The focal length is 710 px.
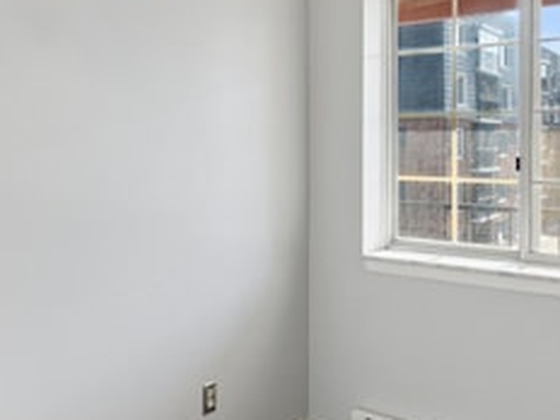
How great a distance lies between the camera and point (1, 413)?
7.12 ft

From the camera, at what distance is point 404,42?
3380 millimetres

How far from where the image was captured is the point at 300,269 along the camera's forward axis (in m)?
3.45

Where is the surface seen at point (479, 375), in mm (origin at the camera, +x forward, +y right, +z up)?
(2982, 814, -685)

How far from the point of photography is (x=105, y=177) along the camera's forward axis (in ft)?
8.09

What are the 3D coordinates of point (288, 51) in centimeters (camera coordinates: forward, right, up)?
(333, 3, 74)

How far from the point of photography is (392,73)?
3406mm

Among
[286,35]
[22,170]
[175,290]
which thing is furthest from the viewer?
[286,35]

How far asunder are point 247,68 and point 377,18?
706mm

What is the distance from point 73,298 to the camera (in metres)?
2.38

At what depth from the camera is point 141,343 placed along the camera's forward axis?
8.65 ft

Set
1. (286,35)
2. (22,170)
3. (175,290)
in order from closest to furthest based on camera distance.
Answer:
(22,170) → (175,290) → (286,35)

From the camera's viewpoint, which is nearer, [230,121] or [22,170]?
[22,170]

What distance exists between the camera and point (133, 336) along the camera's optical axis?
8.55 feet

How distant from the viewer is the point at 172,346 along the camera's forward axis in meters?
2.77

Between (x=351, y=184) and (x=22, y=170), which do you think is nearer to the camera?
(x=22, y=170)

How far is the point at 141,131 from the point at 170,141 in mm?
155

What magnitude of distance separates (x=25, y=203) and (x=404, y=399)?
6.18 ft

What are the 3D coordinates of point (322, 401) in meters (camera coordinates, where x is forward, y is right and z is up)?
(3.49, 0.20, -0.94)

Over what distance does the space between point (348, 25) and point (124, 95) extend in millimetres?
1269

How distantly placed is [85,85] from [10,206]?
1.63ft

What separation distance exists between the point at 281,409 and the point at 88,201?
4.99 ft
